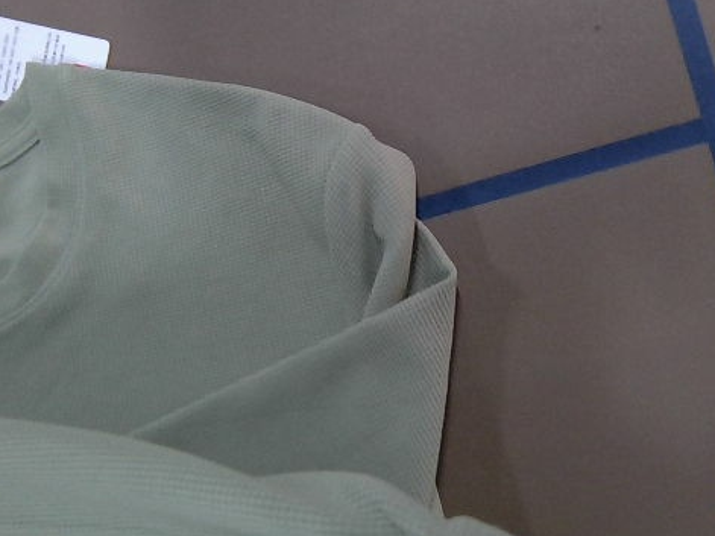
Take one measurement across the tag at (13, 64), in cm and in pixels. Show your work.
Physical span ≈ 3.8 cm
Opposite edges: (6, 98), (22, 24)
Span in pixels = √((22 - 6)² + (98 - 24)²) = 76 px
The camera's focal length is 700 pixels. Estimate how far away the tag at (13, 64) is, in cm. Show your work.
Depth = focal length × physical span / span in pixels = 700 × 3.8 / 76 = 35.0 cm
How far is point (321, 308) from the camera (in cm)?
31.2
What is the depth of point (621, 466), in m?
0.28
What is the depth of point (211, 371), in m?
0.32
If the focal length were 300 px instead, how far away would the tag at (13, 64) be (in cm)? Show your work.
Depth = focal length × physical span / span in pixels = 300 × 3.8 / 76 = 15.0 cm
